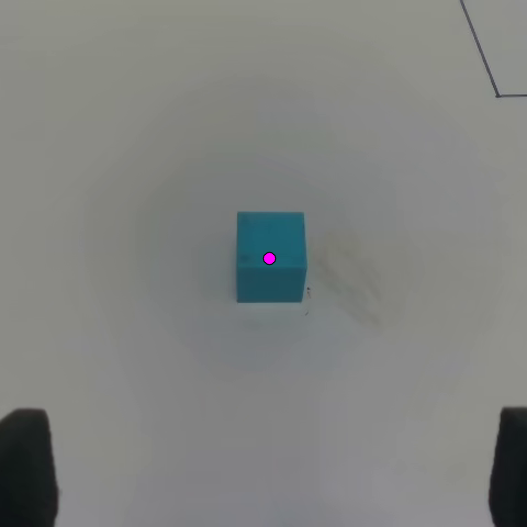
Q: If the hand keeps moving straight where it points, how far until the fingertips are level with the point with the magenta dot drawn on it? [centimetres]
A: 19.1 cm in the pointing direction.
